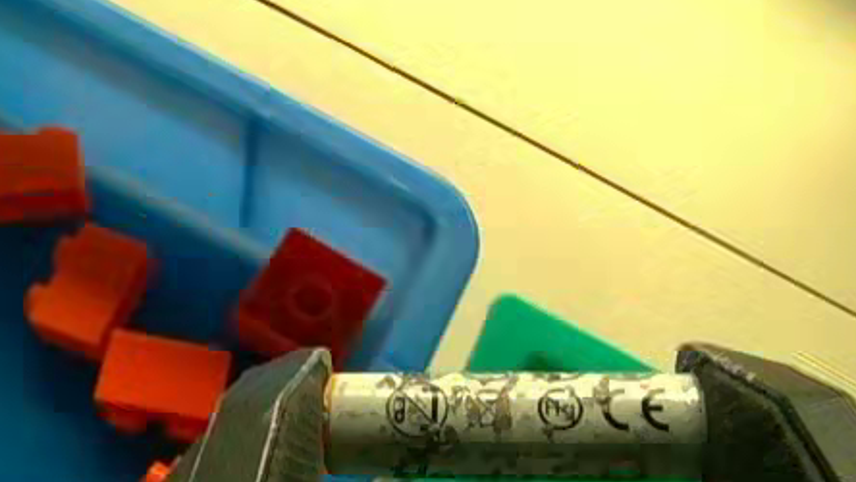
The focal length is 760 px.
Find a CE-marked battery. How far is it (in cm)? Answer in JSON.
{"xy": [513, 425], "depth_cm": 9.4}
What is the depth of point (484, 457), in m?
0.095
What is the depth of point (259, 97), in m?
0.175
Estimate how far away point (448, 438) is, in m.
0.095
